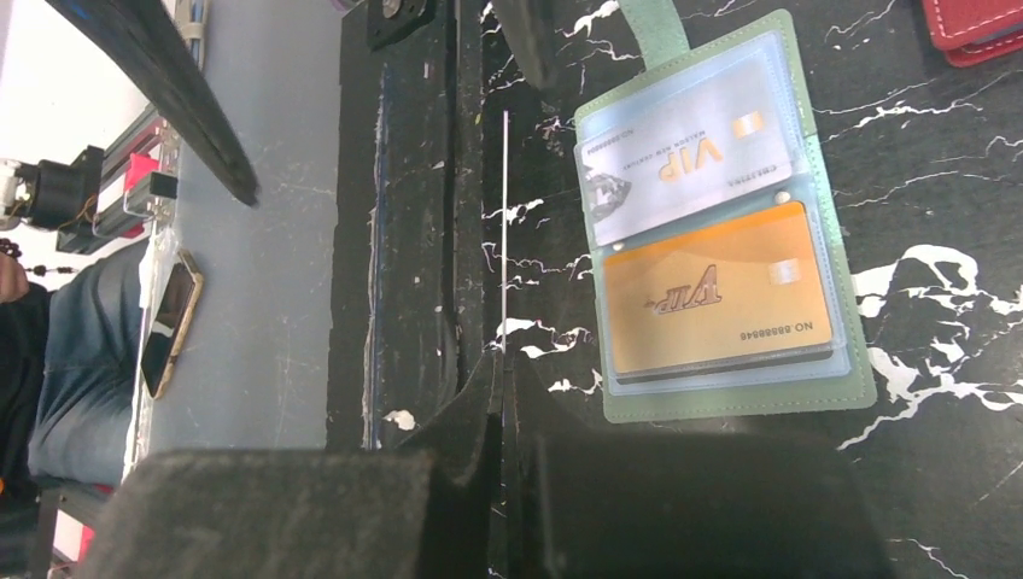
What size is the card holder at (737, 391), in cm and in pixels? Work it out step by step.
Physical span ~ 16.1 cm
Opposite edges: (664, 60), (743, 414)
Span in the image = sqrt((743 - 664)**2 + (414 - 60)**2) = 363 px
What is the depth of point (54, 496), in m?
0.75
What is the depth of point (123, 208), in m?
0.72
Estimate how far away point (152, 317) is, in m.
0.66
